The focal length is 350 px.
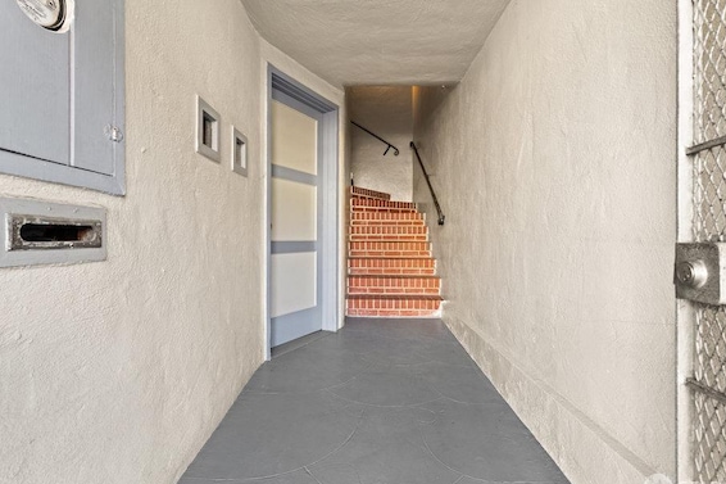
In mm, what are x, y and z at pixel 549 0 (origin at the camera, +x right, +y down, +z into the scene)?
(780, -1010, 1459)

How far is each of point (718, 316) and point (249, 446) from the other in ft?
5.29

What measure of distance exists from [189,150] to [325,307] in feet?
7.09

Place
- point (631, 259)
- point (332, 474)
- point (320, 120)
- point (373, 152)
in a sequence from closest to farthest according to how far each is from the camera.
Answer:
point (631, 259)
point (332, 474)
point (320, 120)
point (373, 152)

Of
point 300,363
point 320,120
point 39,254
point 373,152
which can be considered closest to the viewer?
point 39,254

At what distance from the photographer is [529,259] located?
1.69 m

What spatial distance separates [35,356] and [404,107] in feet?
20.0

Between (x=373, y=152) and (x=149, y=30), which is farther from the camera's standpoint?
(x=373, y=152)

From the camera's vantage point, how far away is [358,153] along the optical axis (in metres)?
6.25

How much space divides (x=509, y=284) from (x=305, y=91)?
2.11m

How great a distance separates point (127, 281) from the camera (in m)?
1.00

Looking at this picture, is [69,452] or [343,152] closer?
[69,452]

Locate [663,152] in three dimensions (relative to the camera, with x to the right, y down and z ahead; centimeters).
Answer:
(79, -24, 94)

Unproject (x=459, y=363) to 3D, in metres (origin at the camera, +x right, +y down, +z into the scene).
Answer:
(0.67, 0.84, 2.46)

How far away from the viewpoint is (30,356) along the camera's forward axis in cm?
71

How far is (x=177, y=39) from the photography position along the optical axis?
1.27m

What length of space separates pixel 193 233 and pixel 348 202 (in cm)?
289

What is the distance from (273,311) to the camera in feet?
9.02

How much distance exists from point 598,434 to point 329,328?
2373 millimetres

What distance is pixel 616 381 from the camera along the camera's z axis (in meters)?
1.11

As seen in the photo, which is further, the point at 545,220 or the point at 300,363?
the point at 300,363

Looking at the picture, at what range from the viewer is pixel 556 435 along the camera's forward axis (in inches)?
56.0

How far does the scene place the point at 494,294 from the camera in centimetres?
217
